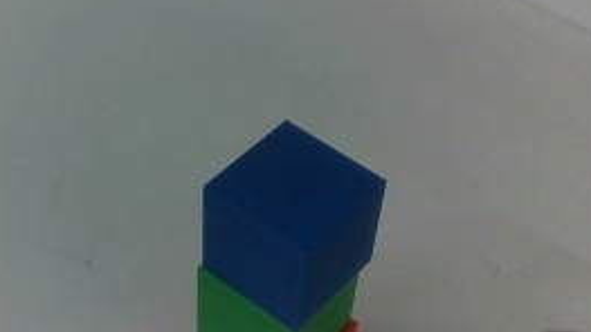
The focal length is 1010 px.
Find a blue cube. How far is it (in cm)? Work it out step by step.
Pixel: (293, 200)
Edge pixels: (240, 290), (338, 153)
Size in the image = √((338 − 240)² + (290 − 153)²) = 168 px
Actual size ≈ 6.6 cm
Depth = focal length × actual size ÷ size in the image = 1010 × 6.6 ÷ 168 = 39.7 cm
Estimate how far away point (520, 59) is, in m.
0.637
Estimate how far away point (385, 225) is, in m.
0.555
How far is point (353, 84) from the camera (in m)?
0.628
